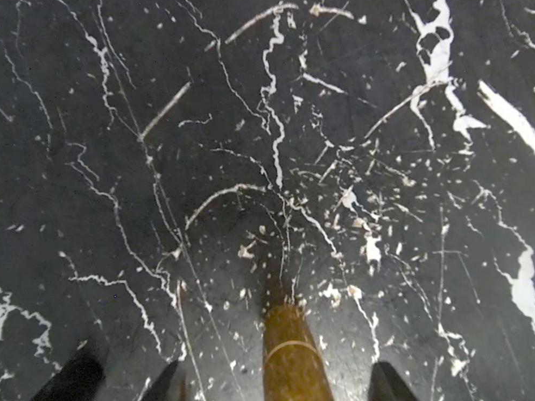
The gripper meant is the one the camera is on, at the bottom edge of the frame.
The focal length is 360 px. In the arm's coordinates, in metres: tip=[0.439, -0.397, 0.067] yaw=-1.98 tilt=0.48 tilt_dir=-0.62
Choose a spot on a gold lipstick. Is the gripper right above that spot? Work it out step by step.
Gold lipstick: pixel (301, 399)
Where the gripper would land: (284, 383)
Gap right in the image ≈ 0.003 m
Gap up in the image ≈ 0.000 m
Image right, in the arm's axes = (cos(yaw), sin(yaw)) = (cos(-1.98), sin(-1.98)) = (-0.398, -0.917)
Image up, in the arm's axes = (-sin(yaw), cos(yaw)) = (0.917, -0.398)
Move = gap right × image right + gap up × image up = 0.003 × (-0.398, -0.917) + 0.000 × (0.917, -0.398) = (-0.001, -0.003) m
New position = tip + move = (0.439, -0.397) + (-0.001, -0.003) = (0.438, -0.400) m
Distance to move = √((-0.001)² + (-0.003)²) = 0.003 m
Lined up (within 0.02 m)? 0.003 < 0.02, so yes
